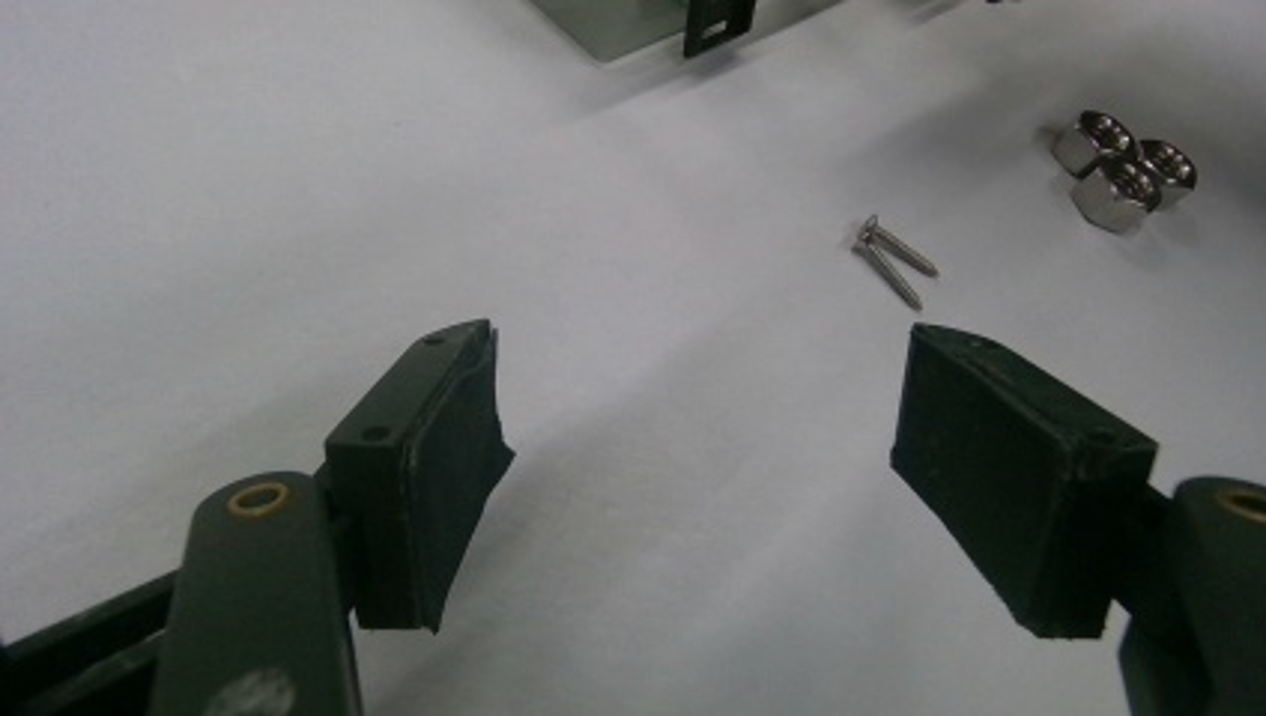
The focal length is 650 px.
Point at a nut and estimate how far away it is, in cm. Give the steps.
Location: (1097, 141)
Endpoints: (1071, 172), (1119, 123)
Apparent size = sqrt((1119 - 1071)^2 + (172 - 123)^2) = 69 px
True size ≈ 2.2 cm
Depth = focal length * true size / apparent size = 650 * 2.2 / 69 = 20.7 cm
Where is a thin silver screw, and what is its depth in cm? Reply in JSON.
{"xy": [882, 234], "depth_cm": 17.7}
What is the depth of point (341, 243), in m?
0.141
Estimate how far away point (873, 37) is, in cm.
22.8
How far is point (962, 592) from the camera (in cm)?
13.6
